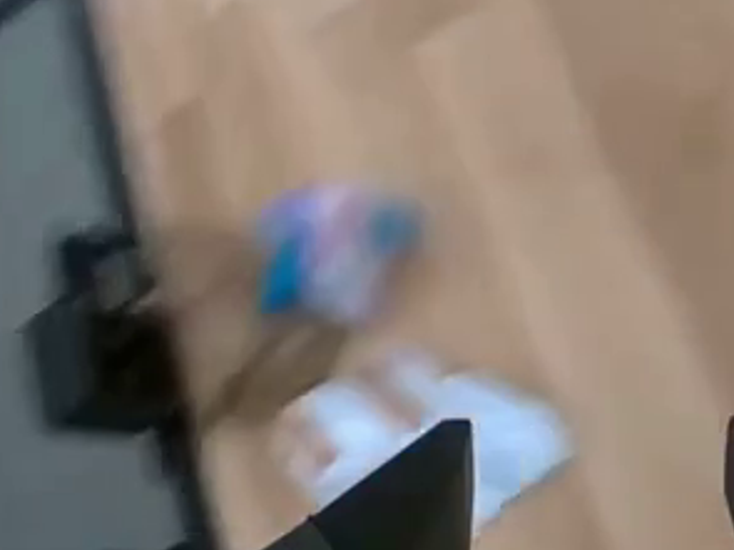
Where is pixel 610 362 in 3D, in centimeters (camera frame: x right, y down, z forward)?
(8.1, 2.9, 25.9)

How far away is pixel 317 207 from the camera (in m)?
0.279

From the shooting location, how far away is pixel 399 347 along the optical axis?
30.2cm

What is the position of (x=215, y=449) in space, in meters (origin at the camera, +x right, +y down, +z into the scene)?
(-0.058, 0.069, 0.332)

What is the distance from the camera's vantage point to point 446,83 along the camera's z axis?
0.320 meters

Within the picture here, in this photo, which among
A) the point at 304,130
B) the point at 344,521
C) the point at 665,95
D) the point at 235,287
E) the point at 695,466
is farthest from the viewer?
the point at 304,130

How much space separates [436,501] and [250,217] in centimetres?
28.2

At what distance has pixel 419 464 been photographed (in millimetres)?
89

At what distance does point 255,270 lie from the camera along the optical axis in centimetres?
31.3

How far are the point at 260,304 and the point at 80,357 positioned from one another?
0.212 ft

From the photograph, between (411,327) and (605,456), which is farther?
(411,327)

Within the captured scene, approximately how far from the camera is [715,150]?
0.847ft

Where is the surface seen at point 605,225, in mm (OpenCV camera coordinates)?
(83, -17, 272)

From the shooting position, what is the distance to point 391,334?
12.00 inches

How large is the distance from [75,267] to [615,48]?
0.228 m

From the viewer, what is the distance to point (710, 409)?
0.783 ft

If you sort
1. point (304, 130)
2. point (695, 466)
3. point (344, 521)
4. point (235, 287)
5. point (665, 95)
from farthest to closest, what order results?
point (304, 130)
point (235, 287)
point (665, 95)
point (695, 466)
point (344, 521)

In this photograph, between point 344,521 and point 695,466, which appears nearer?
point 344,521

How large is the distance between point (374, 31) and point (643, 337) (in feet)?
0.570

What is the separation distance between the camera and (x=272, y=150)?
356mm

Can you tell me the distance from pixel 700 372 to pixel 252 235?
6.89 inches

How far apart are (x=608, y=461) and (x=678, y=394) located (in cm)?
3.2

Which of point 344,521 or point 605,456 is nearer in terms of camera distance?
point 344,521
